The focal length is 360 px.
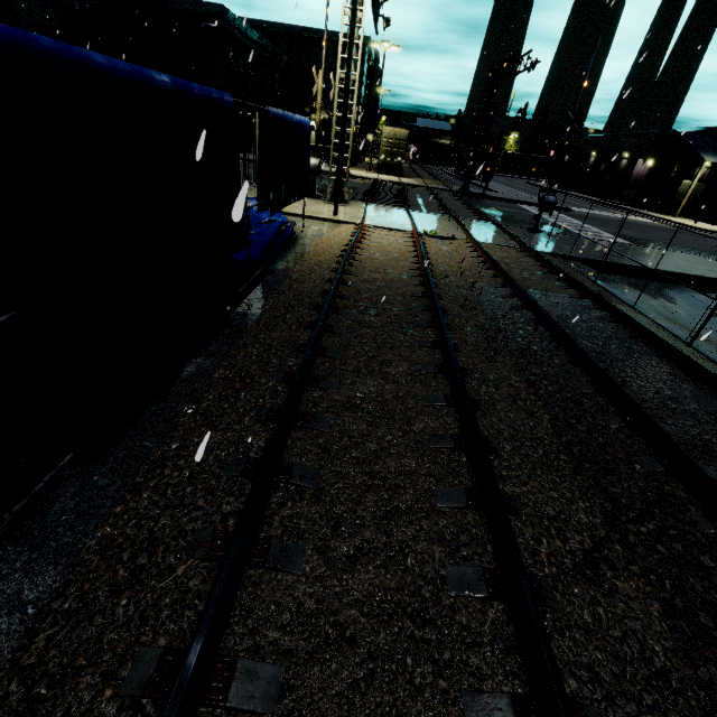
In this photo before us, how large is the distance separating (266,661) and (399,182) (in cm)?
3446

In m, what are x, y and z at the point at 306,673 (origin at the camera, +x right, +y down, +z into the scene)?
(-0.31, 1.89, 2.15)

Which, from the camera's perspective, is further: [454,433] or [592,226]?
[592,226]

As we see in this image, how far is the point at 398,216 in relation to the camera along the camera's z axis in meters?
16.3

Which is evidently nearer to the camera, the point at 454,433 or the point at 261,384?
the point at 454,433

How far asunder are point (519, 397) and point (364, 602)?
3.63 meters

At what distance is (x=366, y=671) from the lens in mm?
2195

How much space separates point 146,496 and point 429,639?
2.49 metres

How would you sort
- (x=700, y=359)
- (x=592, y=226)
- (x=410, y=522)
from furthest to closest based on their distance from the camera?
1. (x=592, y=226)
2. (x=700, y=359)
3. (x=410, y=522)

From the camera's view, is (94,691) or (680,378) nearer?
(94,691)

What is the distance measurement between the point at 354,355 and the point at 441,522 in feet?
9.11

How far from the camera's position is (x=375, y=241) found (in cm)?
1191

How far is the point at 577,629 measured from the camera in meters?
2.54

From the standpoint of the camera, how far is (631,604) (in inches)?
112

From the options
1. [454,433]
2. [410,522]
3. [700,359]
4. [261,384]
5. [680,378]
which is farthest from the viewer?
[700,359]

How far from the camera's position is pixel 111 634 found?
86.8 inches

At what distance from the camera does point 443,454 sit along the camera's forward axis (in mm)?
3846

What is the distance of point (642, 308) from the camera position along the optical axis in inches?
385

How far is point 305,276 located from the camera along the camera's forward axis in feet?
26.8

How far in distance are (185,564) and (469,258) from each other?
1131 centimetres

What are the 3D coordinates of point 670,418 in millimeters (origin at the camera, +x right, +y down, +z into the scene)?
(4396, 844, 5051)

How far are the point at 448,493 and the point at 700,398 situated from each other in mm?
5103

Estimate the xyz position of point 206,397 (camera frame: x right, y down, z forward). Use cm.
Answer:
(-181, 46, 428)
